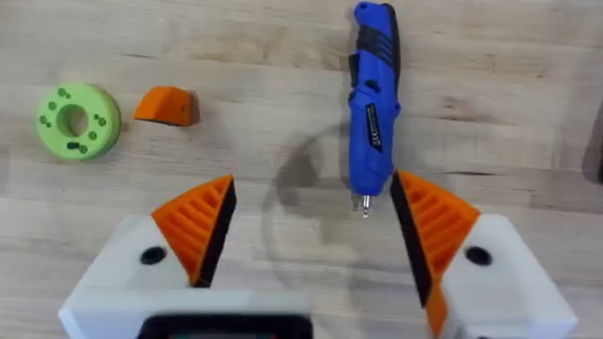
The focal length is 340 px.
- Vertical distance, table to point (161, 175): 0.0 centimeters
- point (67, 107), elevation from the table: 1.6 centimeters
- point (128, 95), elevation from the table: 0.0 centimeters
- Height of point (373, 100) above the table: 4.2 centimeters
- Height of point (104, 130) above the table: 2.0 centimeters
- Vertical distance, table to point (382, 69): 3.9 centimeters
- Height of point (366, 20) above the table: 3.4 centimeters
